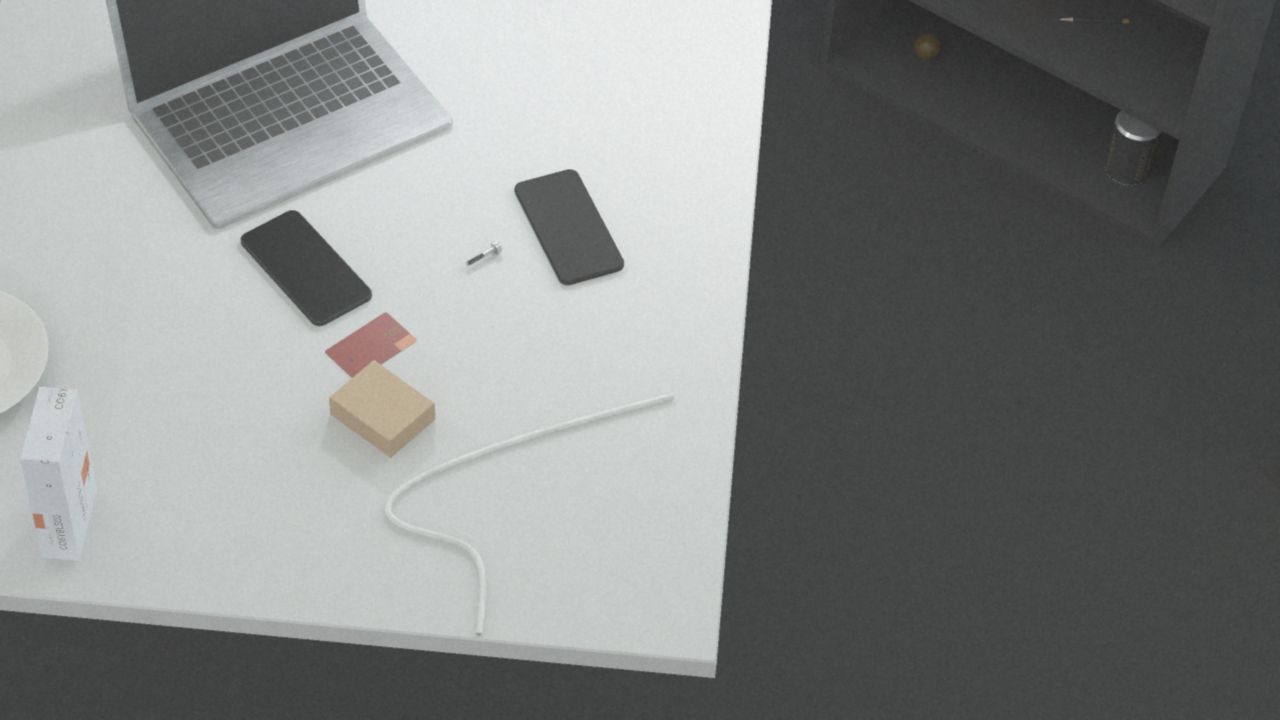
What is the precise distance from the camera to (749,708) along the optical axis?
12.178ft

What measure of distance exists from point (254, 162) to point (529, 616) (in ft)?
2.23

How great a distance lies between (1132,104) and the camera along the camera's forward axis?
13.534 ft

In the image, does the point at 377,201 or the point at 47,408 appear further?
the point at 377,201

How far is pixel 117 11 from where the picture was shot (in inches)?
119.17

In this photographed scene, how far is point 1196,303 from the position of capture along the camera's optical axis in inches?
165.54

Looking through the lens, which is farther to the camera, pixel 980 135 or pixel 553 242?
pixel 980 135

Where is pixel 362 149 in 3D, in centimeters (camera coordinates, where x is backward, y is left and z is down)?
(-310.0, 31.5, -23.9)

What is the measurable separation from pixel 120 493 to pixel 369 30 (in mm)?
708

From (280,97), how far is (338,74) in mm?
75

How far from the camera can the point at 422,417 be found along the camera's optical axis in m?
2.85

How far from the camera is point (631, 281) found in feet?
9.86

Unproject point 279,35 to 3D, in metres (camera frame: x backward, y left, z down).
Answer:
(-3.180, 0.419, -0.377)

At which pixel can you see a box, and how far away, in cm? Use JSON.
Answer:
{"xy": [382, 408], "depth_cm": 284.3}

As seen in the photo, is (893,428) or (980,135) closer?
(893,428)

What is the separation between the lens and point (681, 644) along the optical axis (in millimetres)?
2707

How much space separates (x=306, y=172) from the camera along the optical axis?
10.085 ft

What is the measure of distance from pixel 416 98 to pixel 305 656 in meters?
0.94
